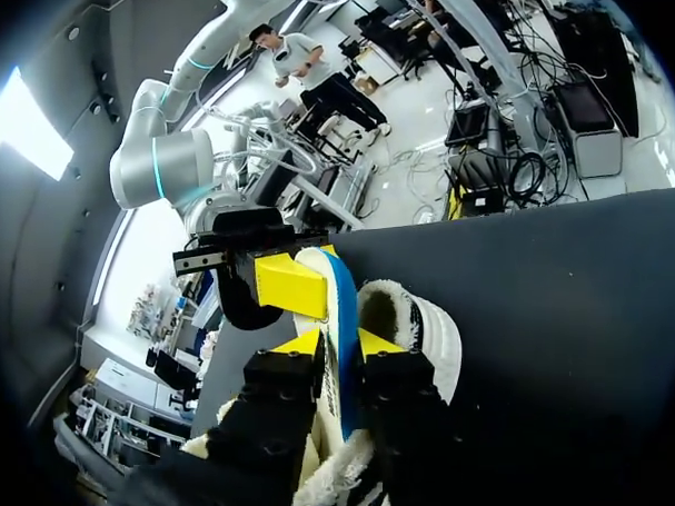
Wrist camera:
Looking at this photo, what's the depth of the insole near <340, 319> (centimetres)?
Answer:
10.0 centimetres
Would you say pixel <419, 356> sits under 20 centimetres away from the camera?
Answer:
Yep
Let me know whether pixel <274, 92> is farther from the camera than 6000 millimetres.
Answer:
Nope
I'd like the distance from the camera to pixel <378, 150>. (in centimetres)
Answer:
214.5 centimetres
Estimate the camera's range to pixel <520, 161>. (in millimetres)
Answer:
715 millimetres
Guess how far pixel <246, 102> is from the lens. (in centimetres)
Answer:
410.6 centimetres
